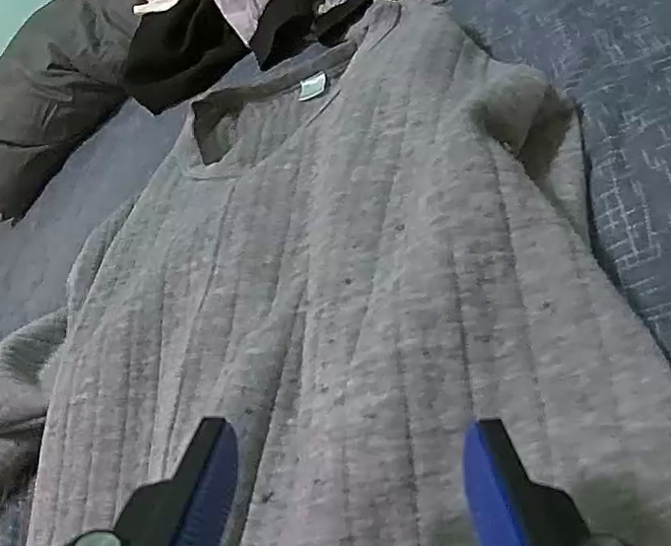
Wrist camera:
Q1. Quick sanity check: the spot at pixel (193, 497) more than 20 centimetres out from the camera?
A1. No

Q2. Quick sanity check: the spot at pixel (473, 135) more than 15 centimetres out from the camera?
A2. Yes

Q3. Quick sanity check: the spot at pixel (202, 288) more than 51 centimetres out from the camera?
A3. No

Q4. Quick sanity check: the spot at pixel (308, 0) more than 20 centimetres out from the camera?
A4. Yes

